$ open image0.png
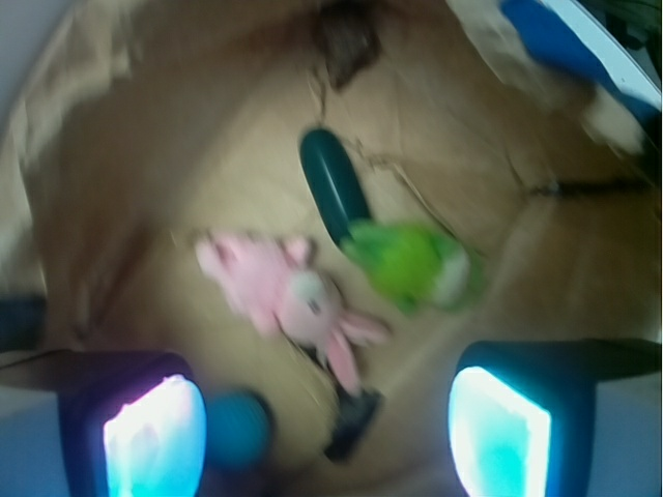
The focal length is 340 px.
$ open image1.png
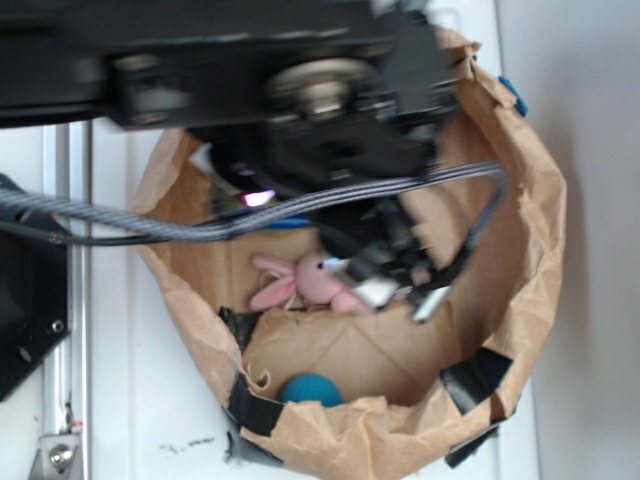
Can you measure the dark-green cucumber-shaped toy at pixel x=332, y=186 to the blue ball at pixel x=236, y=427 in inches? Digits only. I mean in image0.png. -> 5.4
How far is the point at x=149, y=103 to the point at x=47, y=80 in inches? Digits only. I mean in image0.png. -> 2.1
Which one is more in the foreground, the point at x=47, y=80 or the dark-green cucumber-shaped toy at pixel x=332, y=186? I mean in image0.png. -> point at x=47, y=80
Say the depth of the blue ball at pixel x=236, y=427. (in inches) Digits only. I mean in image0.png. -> 7.0
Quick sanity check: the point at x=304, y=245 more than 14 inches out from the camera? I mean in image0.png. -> no
